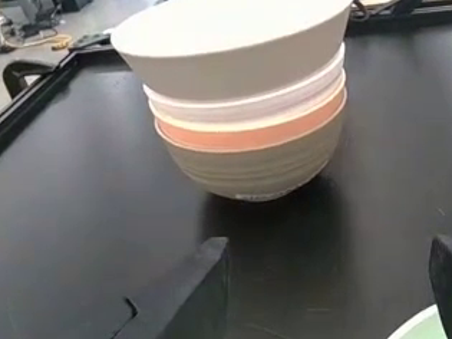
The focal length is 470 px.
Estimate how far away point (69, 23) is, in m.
4.846
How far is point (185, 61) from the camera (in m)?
0.265
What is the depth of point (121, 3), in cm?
518.4
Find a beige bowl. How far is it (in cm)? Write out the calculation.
Pixel: (231, 65)
Endpoints: (130, 64), (347, 16)
Size in pixels = √((347 − 130)² + (64 − 16)²) = 222 px
Actual size ≈ 13.9 cm
Depth = focal length × actual size ÷ size in pixels = 470 × 13.9 ÷ 222 = 29.4 cm
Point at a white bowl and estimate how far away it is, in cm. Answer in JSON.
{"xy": [227, 111], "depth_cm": 29.2}
